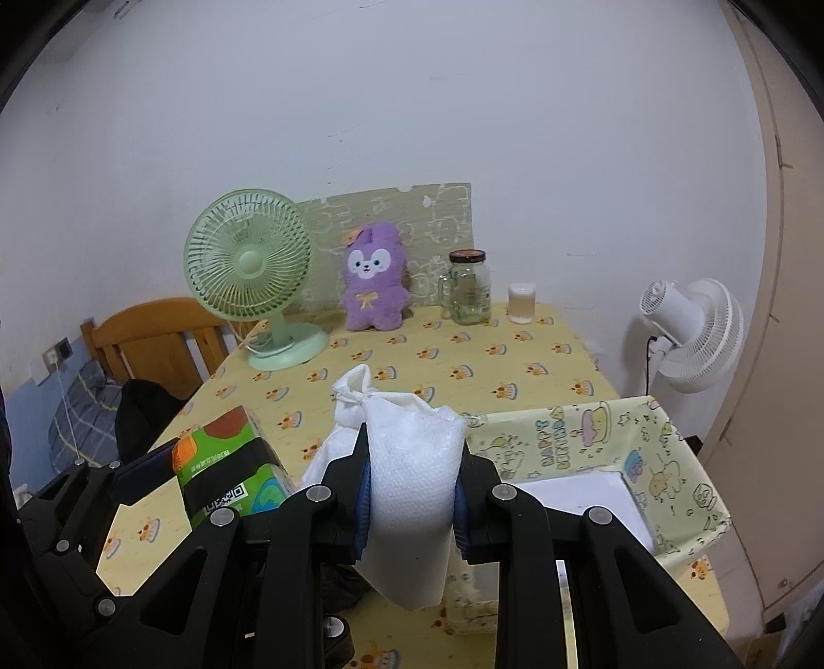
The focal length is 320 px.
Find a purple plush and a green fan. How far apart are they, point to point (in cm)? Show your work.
Purple plush: at (376, 296), depth ≈ 61.4 cm
Green fan: at (247, 254), depth ≈ 40.7 cm
Difference in the image plane ≈ 17.6 cm
Depth difference = 61.4 − 40.7 = 20.7 cm
Distance = √(difference in the image plane² + depth difference²) = √(17.6² + 20.7²) = 27.2 cm
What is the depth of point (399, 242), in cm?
62.8
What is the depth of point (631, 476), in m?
0.237
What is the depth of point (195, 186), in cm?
59.5
